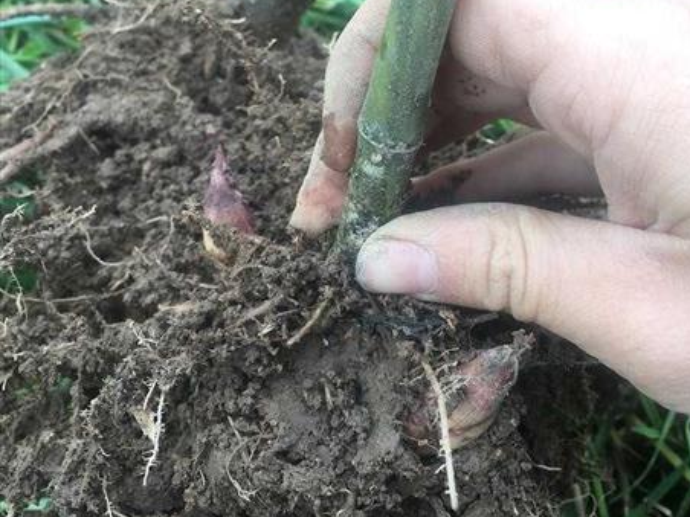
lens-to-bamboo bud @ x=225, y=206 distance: 303mm.
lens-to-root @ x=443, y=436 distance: 273mm.
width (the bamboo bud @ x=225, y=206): 9mm.
